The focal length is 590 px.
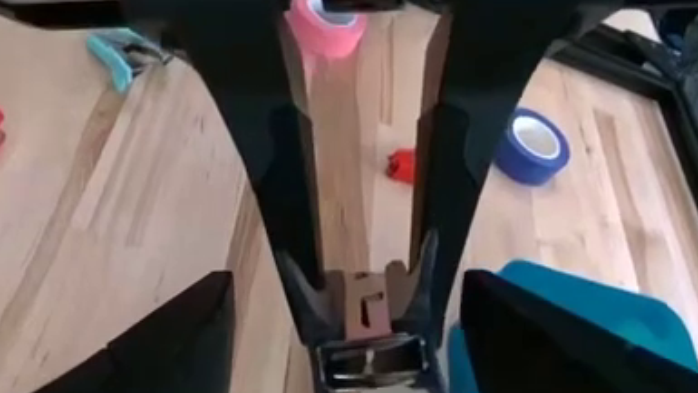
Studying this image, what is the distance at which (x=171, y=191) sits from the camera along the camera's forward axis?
34.7 centimetres

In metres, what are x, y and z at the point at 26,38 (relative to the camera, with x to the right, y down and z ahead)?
(-0.211, -0.103, 0.366)

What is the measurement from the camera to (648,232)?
511 millimetres

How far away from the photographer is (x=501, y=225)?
1.462 ft

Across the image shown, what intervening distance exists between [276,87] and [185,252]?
9.15 inches

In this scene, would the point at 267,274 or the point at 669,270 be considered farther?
the point at 669,270

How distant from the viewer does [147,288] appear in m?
0.307

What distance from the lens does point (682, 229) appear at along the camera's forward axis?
0.535 m

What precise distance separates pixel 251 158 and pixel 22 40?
32.4 centimetres

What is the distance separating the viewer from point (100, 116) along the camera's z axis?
0.356 m

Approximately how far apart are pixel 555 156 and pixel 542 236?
68 mm

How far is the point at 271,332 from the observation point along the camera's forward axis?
12.70 inches

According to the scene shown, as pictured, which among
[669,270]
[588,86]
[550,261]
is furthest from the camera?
[588,86]

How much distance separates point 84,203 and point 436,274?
25.7 centimetres

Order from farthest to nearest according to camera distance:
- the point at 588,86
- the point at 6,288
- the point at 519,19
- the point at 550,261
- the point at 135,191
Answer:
the point at 588,86 → the point at 550,261 → the point at 135,191 → the point at 6,288 → the point at 519,19

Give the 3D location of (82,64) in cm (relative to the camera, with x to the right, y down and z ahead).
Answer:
(-17.5, -8.7, 37.2)

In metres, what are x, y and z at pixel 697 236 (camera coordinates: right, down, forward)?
(0.303, 0.035, 0.536)

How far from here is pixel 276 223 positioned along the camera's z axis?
0.124 meters

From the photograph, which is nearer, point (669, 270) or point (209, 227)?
point (209, 227)

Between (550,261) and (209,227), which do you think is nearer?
(209,227)

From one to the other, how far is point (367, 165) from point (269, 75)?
31.1 centimetres

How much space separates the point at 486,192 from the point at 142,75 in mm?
267

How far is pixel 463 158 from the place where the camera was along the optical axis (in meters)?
0.119
